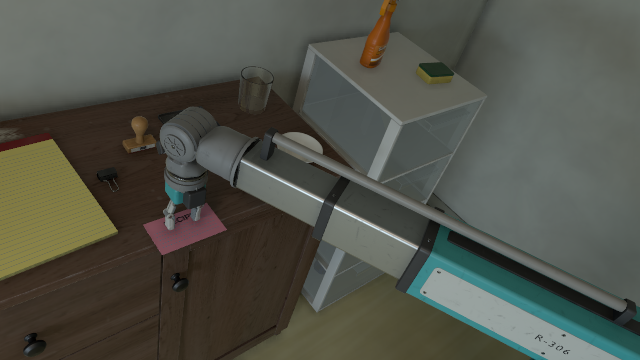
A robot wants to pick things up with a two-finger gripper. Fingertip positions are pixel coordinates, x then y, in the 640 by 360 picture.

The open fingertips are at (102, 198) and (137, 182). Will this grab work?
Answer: No

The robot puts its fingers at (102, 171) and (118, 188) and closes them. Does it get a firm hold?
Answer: Yes

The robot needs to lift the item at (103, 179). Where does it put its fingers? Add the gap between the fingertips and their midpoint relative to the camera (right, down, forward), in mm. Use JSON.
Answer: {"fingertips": [[89, 184], [125, 170]], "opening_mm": 73, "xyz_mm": [-405, -6, 898]}

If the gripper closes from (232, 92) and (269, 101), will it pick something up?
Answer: No

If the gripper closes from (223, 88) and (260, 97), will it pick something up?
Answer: No

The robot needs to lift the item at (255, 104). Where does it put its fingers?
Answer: [[236, 88], [270, 96]]

